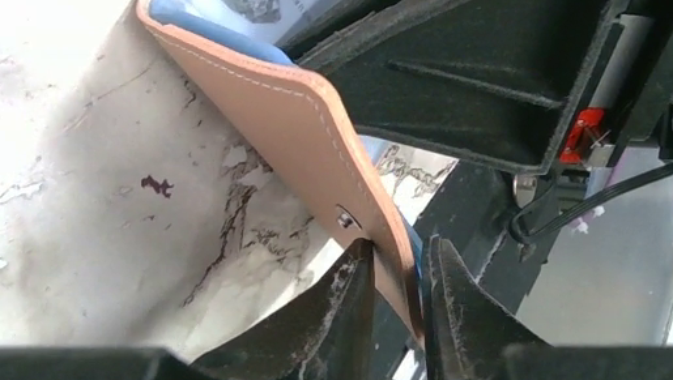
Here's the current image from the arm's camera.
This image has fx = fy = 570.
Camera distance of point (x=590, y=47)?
About 13.3 cm
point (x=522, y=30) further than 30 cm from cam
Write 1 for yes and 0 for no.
0
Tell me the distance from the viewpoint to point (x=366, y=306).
About 12.6 cm
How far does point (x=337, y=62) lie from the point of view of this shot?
About 14.9 cm
